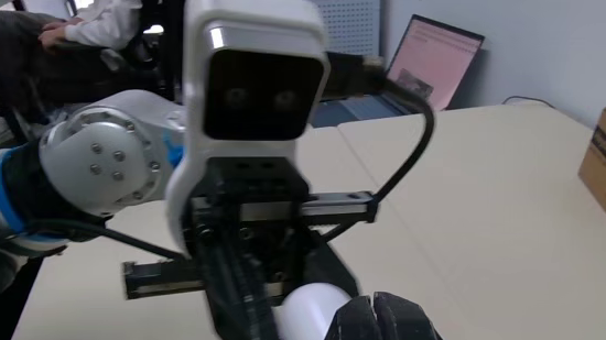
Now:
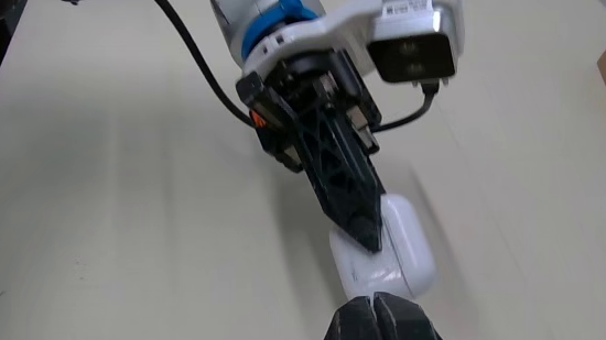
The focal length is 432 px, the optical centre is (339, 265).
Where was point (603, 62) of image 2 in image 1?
[583, 173]
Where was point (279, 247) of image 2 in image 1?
out of view
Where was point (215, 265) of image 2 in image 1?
out of view
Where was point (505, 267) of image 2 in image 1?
out of view
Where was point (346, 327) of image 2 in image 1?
on the gripper
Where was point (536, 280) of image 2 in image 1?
out of view
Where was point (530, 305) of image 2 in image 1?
out of view
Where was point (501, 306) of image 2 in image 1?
out of view
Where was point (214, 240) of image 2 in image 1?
out of view
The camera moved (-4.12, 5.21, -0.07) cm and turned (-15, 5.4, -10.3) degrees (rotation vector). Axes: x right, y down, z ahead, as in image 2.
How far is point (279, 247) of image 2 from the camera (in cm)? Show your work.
Same point in image 1: out of view, so can't triangulate
Estimated depth ≈ 30.2 cm
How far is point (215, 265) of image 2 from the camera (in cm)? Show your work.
Same point in image 1: out of view, so can't triangulate
Estimated depth ≈ 28.3 cm
